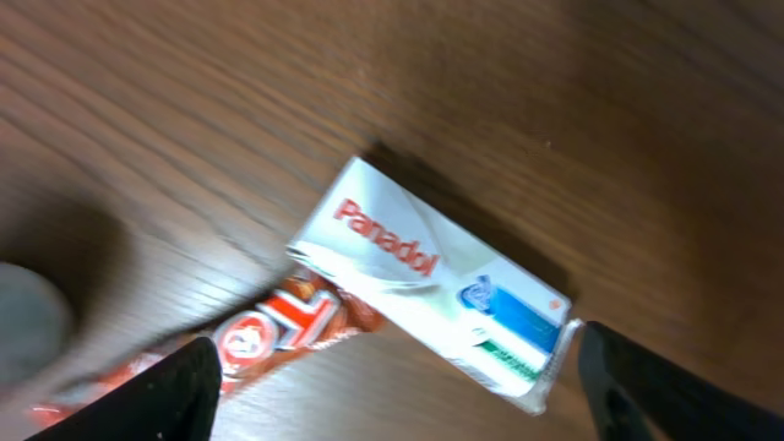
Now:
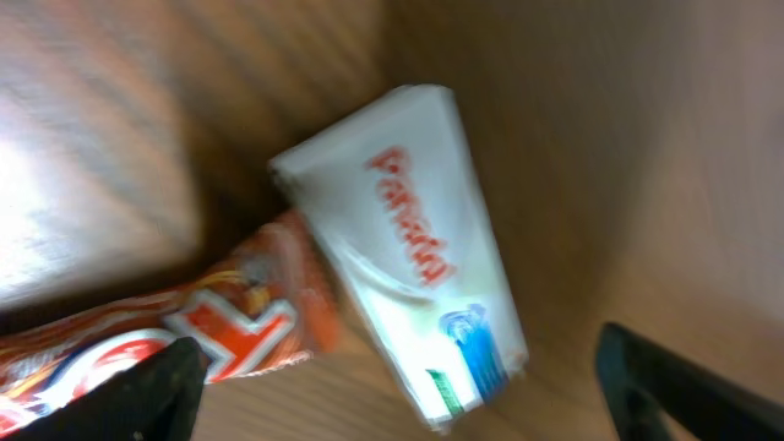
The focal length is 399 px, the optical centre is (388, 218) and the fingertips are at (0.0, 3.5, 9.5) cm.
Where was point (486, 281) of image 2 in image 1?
[479, 256]
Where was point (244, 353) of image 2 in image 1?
[306, 326]
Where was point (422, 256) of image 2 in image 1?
[407, 257]
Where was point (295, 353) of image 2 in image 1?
[345, 328]
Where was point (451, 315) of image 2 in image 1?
[465, 291]
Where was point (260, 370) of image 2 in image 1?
[323, 341]
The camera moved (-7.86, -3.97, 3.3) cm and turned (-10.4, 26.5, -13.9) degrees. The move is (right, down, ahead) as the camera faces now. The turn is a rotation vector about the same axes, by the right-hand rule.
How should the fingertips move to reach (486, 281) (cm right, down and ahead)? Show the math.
Match in image 1: (479, 256)
Lens distortion: small
Without the rotation = (479, 256) rotated by (10.4, -26.5, 13.9) degrees = (289, 181)
Parallax in x = 289 - 486 = -197 px
Pixels from centre = 289 - 388 = -99 px
Depth = (focal length * move right - pixels from centre * move ahead) / parallax = (399 * (-7.86) - (-99) * 3.3) / (-197) = (-3136.14 - (-326.7)) / (-197) = -2809.44 / (-197) = 14.3 cm
Right of the camera = (x - centre x) * depth / focal length = (486 - 388) * 14.3 / 399 = 3.5 cm
Down from the camera = (y - centre y) * depth / focal length = (281 - 218) * 14.3 / 399 = 2.3 cm
From the fingertips = (right, down, depth) - fingertips = (3.5, 2.3, 14.3) - (0.0, 3.5, 9.5) = (3.5, -1.2, 4.8) cm
Is that point where the fingertips would close? no
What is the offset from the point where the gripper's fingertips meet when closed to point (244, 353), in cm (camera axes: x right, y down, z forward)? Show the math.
Match in image 1: (306, 326)
Lens distortion: small
Without the rotation = (306, 326) rotated by (10.4, -26.5, 13.9) degrees = (61, 214)
Parallax in x = 61 - 244 = -183 px
Pixels from centre = 61 - 388 = -327 px
Depth = (focal length * move right - pixels from centre * move ahead) / parallax = (399 * (-7.86) - (-327) * 3.3) / (-183) = (-3136.14 - (-1079.1)) / (-183) = -2057.04 / (-183) = 11.2 cm
Right of the camera = (x - centre x) * depth / focal length = (244 - 388) * 11.2 / 399 = -4.0 cm
Down from the camera = (y - centre y) * depth / focal length = (353 - 218) * 11.2 / 399 = 3.8 cm
From the fingertips = (right, down, depth) - fingertips = (-4.0, 3.8, 11.2) - (0.0, 3.5, 9.5) = (-4.0, 0.3, 1.7) cm
Is that point where the fingertips would close? maybe
